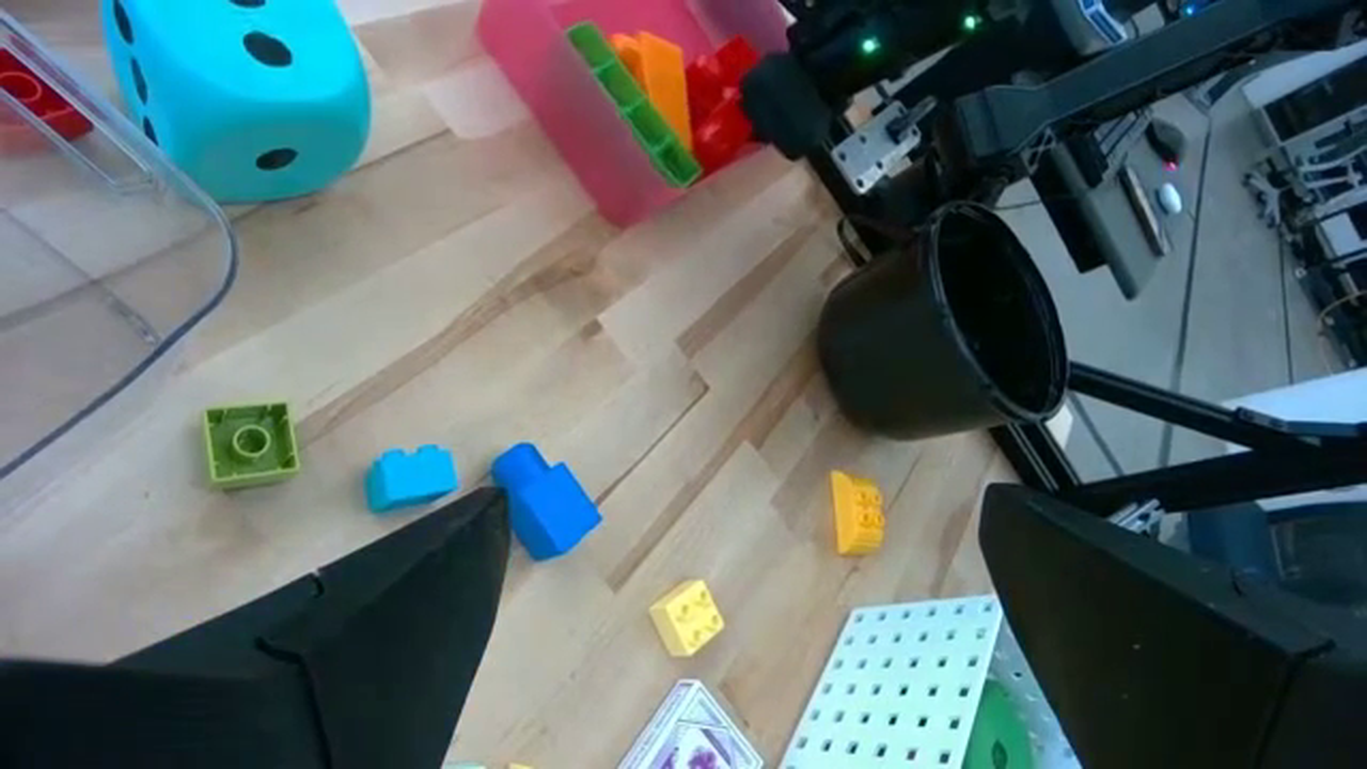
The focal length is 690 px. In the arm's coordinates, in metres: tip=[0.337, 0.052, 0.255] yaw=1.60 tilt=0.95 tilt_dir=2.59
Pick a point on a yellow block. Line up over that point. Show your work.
Yellow block: at (686, 616)
Spot straight below the gripper: (350, 620)
Error right in the picture ≈ 0.174 m
Error up in the picture ≈ 0.010 m
Picture right, in the arm's axes = (cos(yaw), sin(yaw)) = (cos(1.60), sin(1.60)) = (-0.029, 1.000)
Picture up, in the arm's axes = (-sin(yaw), cos(yaw)) = (-1.000, -0.029)
Move = error right · picture right + error up · picture up = 0.174 · (-0.029, 1.000) + 0.010 · (-1.000, -0.029) = (-0.015, 0.174) m
Target = tip + move = (0.337, 0.052) + (-0.015, 0.174) = (0.322, 0.226) m
Length of the move = √((-0.015)² + 0.174²) = 0.175 m
Lined up to begin with (within 0.02 m)? 0.175 ≥ 0.02, so no
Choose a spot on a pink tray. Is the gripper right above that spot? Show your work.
Pink tray: at (571, 95)
Spot straight below the gripper: (350, 620)
Error right in the picture ≈ 0.063 m
Error up in the picture ≈ 0.313 m
Picture right, in the arm's axes = (cos(yaw), sin(yaw)) = (cos(1.60), sin(1.60)) = (-0.029, 1.000)
Picture up, in the arm's axes = (-sin(yaw), cos(yaw)) = (-1.000, -0.029)
Move = error right · picture right + error up · picture up = 0.063 · (-0.029, 1.000) + 0.313 · (-1.000, -0.029) = (-0.315, 0.054) m
Target = tip + move = (0.337, 0.052) + (-0.315, 0.054) = (0.022, 0.106) m
Length of the move = √((-0.315)² + 0.054²) = 0.320 m
Lined up (within 0.02 m)? 0.320 ≥ 0.02, so no
